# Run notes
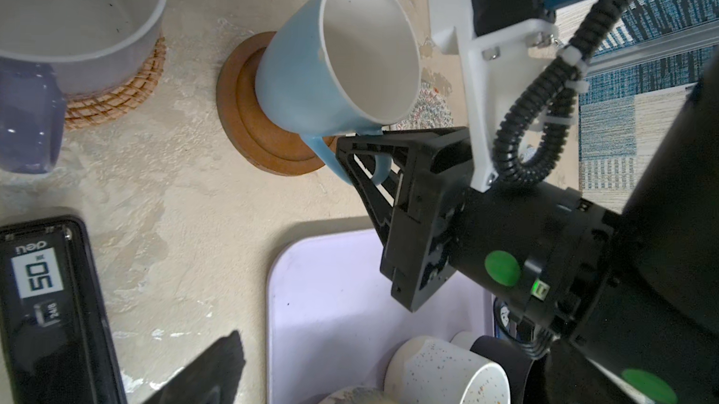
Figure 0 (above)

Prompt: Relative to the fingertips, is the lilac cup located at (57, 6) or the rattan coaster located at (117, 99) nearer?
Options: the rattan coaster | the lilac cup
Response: the rattan coaster

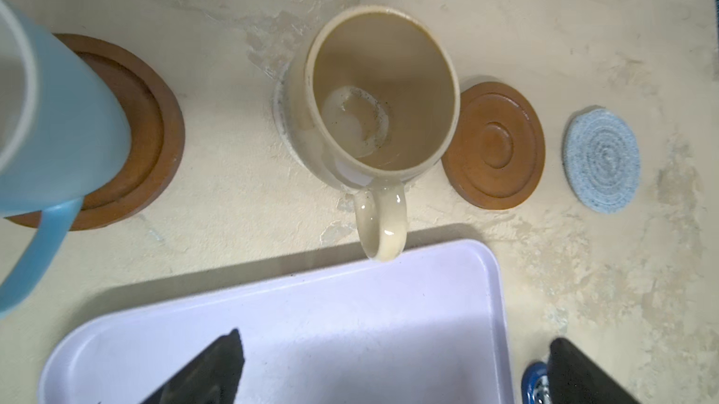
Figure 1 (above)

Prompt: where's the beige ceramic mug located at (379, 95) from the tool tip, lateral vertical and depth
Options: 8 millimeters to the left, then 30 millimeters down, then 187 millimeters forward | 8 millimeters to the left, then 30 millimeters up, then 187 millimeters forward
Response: 8 millimeters to the left, then 30 millimeters up, then 187 millimeters forward

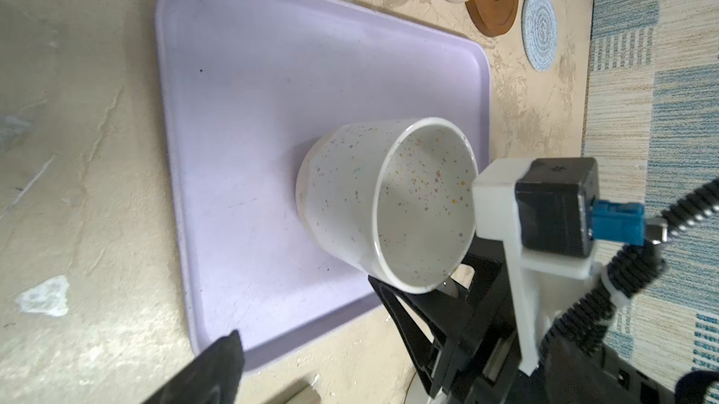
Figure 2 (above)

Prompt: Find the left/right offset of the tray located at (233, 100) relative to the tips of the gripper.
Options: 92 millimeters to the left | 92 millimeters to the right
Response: 92 millimeters to the left

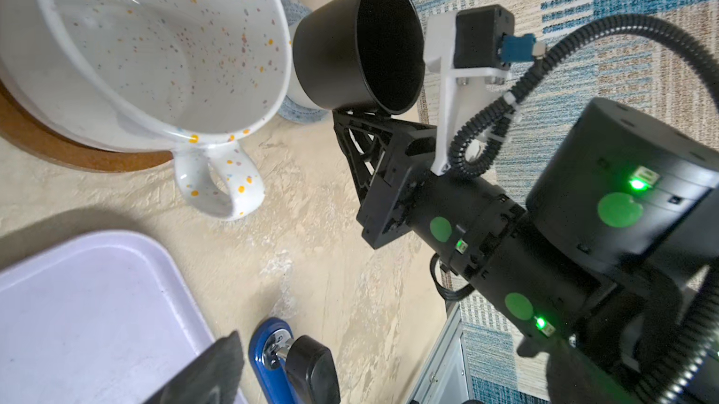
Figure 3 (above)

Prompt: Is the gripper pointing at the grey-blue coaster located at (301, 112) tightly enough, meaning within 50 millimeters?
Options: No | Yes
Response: No

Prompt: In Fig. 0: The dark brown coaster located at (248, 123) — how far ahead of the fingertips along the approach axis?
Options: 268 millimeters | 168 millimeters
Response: 168 millimeters

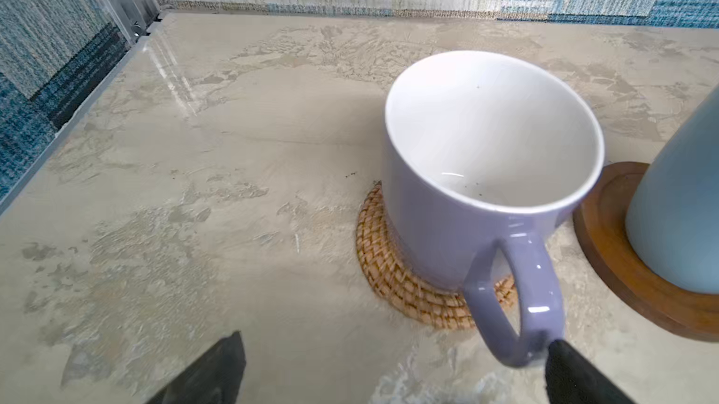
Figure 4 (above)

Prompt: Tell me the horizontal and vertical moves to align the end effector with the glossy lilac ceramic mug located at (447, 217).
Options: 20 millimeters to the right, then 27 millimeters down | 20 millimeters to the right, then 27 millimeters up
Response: 20 millimeters to the right, then 27 millimeters up

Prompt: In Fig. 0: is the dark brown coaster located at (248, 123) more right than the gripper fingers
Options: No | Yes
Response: No

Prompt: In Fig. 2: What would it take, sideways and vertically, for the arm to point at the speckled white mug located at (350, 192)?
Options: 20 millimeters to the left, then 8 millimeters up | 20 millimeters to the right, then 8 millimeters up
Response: 20 millimeters to the left, then 8 millimeters up

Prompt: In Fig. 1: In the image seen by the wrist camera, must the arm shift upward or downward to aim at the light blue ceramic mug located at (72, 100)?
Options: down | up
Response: up

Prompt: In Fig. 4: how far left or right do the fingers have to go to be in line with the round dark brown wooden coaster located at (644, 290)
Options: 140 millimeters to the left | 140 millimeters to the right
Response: 140 millimeters to the right

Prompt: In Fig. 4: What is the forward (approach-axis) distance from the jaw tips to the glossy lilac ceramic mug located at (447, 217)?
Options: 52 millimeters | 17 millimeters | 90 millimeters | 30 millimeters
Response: 30 millimeters

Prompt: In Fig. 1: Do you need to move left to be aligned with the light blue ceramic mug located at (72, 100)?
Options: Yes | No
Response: Yes

